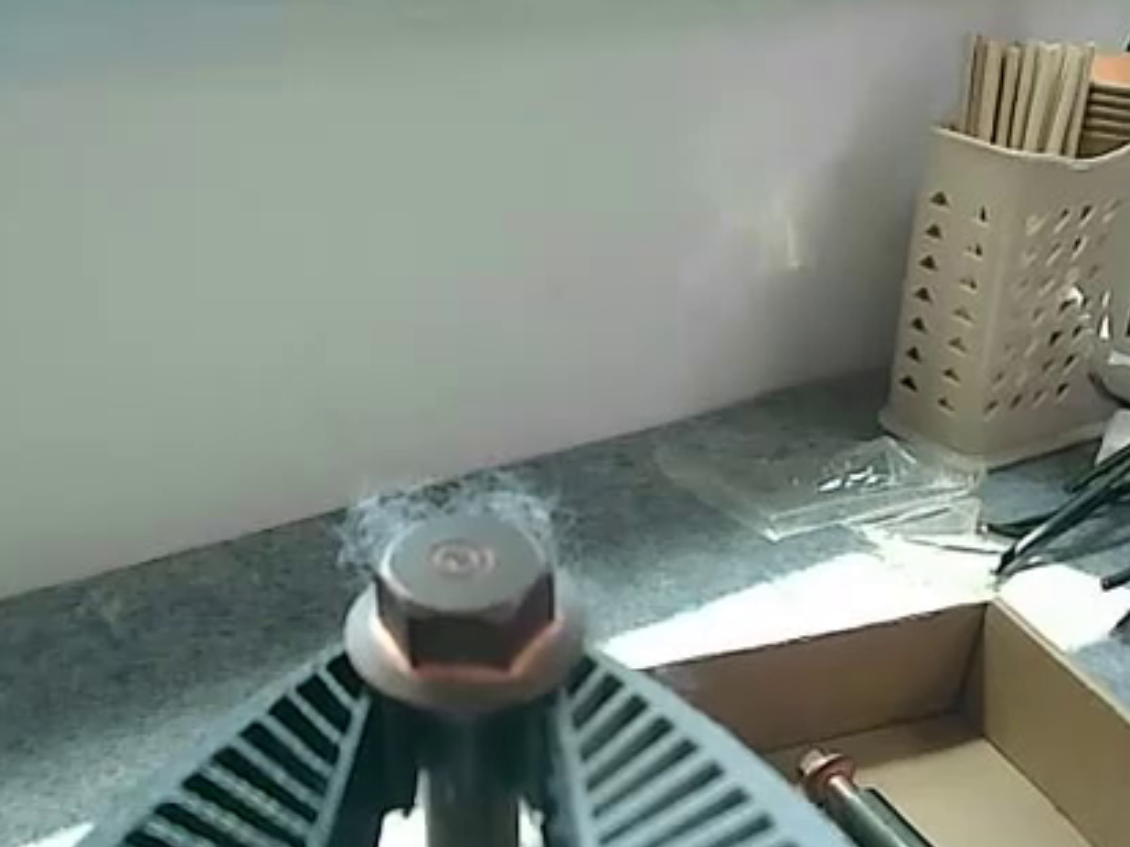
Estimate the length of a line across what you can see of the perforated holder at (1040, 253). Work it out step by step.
Actual size ≈ 14.8 cm
Edge pixels: (1006, 461), (1077, 160)
Size in pixels = √((1077 - 1006)² + (461 - 160)²) = 309 px
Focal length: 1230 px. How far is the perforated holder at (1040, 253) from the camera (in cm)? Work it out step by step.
Depth = focal length · actual size / size in pixels = 1230 · 14.8 / 309 = 58.9 cm
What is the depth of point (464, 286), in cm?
54.8
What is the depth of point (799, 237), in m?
0.64
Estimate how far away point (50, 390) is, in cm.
47.4
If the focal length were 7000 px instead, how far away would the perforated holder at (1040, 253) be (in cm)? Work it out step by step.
Depth = focal length · actual size / size in pixels = 7000 · 14.8 / 309 = 335.3 cm
